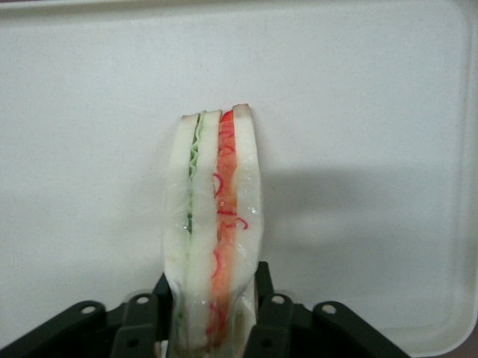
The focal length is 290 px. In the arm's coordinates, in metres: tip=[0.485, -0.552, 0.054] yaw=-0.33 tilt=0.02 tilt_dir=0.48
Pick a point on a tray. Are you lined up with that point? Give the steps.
Tray: pixel (359, 89)
Spot straight below the gripper: (219, 275)
Offset right in the picture ≈ 0.095 m
Offset up in the picture ≈ 0.110 m
Picture right, in the arm's axes = (cos(yaw), sin(yaw)) = (cos(-0.33), sin(-0.33)) = (0.946, -0.324)
Picture up, in the arm's axes = (-sin(yaw), cos(yaw)) = (0.324, 0.946)
Move = offset right · picture right + offset up · picture up = 0.095 · (0.946, -0.324) + 0.110 · (0.324, 0.946) = (0.126, 0.073) m
Goal = tip + move = (0.485, -0.552) + (0.126, 0.073) = (0.611, -0.479) m
Distance to move = √(0.126² + 0.073²) = 0.146 m
Lined up (within 0.02 m)? 0.146 ≥ 0.02, so no
